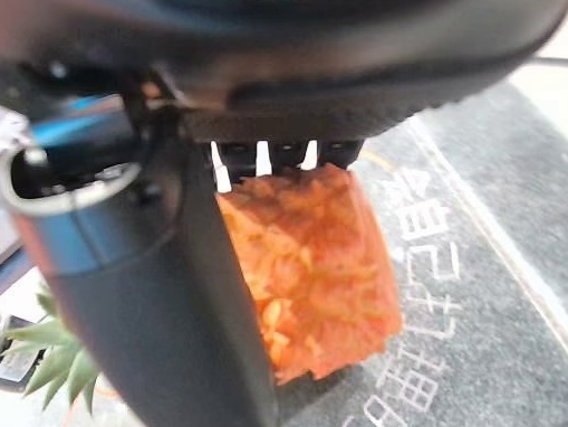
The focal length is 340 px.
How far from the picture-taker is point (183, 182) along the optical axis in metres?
0.058

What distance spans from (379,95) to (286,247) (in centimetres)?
5.3

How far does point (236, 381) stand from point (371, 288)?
0.055 meters

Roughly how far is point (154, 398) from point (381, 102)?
0.237ft

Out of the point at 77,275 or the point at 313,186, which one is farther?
the point at 313,186

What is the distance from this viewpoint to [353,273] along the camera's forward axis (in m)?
0.107

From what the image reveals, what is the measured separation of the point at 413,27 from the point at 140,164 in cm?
4.5

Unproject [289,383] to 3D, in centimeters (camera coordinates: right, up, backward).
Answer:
(0.3, -8.4, -16.1)

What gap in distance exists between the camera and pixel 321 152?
0.435ft

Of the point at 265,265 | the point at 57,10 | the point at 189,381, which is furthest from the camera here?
the point at 265,265

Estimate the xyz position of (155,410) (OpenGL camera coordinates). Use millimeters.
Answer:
(-25, -39, -62)

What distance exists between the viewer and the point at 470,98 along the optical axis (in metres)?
0.192

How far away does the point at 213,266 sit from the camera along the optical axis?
6.2 centimetres

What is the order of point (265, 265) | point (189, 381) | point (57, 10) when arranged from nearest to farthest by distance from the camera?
point (57, 10) < point (189, 381) < point (265, 265)

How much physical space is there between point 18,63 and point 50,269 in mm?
29

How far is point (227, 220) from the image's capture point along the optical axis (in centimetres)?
10.6

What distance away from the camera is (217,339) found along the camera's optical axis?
0.064 metres

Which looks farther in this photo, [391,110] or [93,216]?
[391,110]

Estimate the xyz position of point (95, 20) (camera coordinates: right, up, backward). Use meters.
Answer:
(-0.024, 0.024, -0.042)

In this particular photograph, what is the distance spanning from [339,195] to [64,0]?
0.092 metres

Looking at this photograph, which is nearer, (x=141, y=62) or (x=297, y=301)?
(x=141, y=62)

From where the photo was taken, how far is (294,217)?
0.110m

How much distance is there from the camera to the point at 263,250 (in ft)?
0.343
